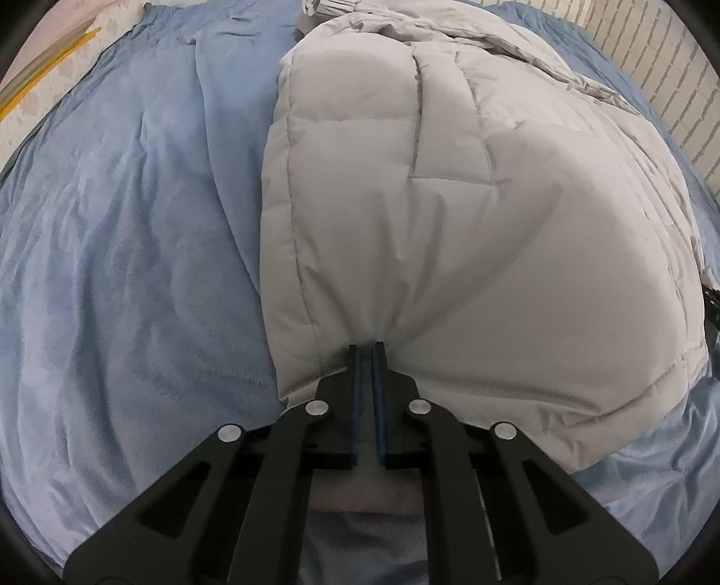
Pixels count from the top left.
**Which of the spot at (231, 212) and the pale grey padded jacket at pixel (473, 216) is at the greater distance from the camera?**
spot at (231, 212)

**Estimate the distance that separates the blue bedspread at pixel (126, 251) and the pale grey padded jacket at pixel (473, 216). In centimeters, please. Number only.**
18.9

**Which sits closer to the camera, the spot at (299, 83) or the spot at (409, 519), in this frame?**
spot at (409, 519)

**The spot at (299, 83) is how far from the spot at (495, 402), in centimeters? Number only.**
17.0

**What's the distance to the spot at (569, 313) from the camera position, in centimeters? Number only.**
10.0

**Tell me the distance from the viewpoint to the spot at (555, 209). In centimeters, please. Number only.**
10.7

